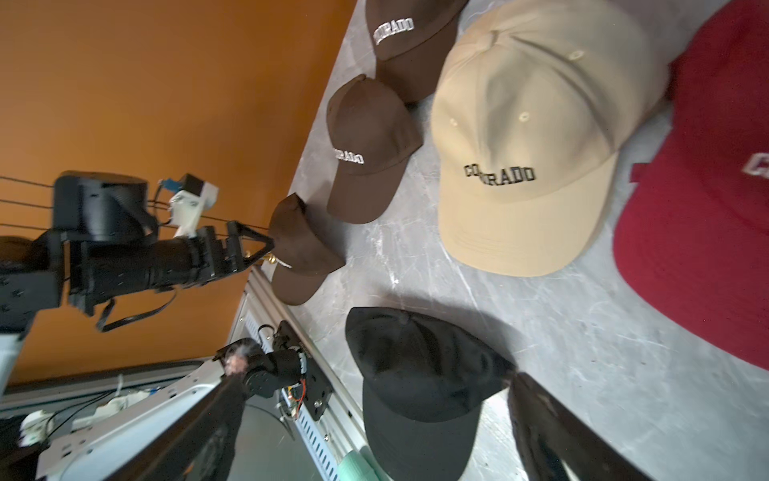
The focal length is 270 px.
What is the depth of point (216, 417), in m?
0.079
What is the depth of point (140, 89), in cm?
47.9
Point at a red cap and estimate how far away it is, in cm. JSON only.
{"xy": [693, 227], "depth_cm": 20.2}
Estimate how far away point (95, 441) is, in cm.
32.7
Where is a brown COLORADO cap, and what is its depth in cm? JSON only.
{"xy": [412, 27], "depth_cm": 41.0}
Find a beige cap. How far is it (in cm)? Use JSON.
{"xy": [554, 75], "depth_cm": 21.9}
